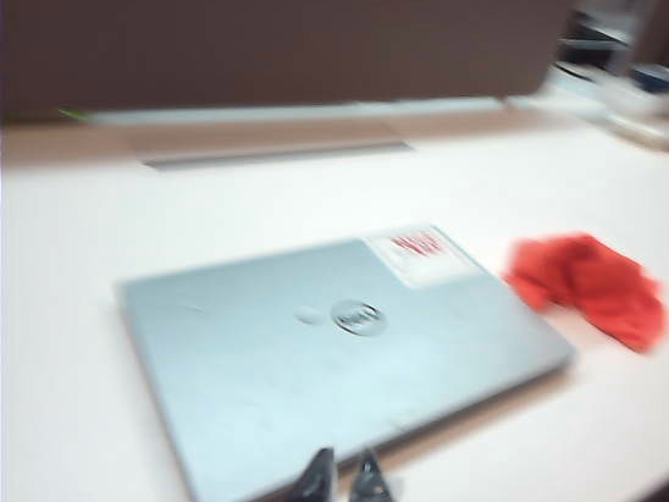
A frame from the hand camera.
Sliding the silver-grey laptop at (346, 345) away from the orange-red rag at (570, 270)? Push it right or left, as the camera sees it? Left.
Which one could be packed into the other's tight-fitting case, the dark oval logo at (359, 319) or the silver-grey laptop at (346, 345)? The dark oval logo.
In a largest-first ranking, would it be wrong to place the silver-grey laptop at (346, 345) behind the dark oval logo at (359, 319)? Yes.
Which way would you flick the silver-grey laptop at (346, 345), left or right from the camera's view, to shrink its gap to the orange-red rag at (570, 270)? Right.
